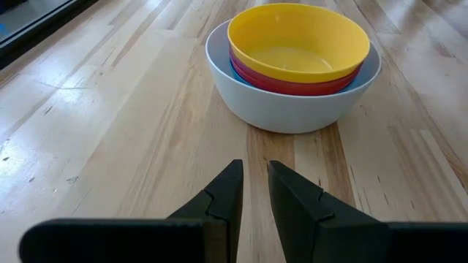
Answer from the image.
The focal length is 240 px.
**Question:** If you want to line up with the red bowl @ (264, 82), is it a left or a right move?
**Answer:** right

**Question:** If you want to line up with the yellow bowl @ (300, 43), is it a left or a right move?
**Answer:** right

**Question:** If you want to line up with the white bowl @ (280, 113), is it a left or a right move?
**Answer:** right

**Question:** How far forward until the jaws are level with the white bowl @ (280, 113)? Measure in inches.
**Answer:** approx. 3.4 in

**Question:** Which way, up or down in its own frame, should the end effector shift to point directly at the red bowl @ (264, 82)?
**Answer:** up

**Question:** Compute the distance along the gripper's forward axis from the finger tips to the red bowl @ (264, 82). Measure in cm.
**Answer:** approx. 8.8 cm

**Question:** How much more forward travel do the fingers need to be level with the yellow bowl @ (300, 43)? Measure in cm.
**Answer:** approx. 17.8 cm

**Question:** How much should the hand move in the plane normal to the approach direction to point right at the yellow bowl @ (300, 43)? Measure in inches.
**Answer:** right: 2.3 in; up: 2.4 in

